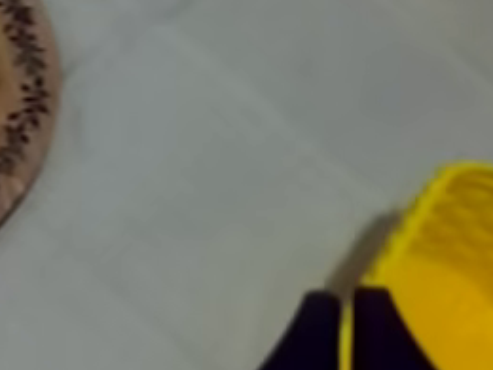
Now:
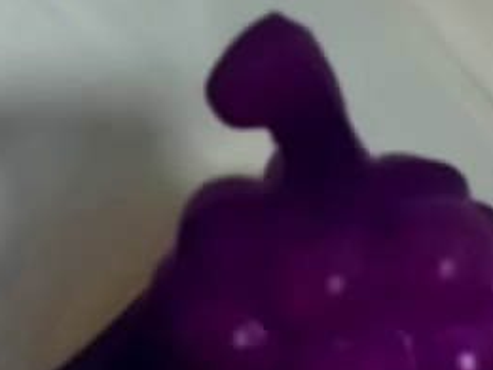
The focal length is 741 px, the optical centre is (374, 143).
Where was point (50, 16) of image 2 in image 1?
[218, 88]
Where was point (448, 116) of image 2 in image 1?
out of view
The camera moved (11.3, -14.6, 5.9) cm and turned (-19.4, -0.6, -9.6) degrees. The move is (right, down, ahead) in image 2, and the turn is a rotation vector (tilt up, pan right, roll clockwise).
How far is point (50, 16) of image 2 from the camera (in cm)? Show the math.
In image 1: (218, 88)
Lens distortion: too large to triangulate
Depth by eye ≈ 40.9 cm
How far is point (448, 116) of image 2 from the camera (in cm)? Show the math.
In image 1: out of view, so can't triangulate
Depth by eye ≈ 54.3 cm
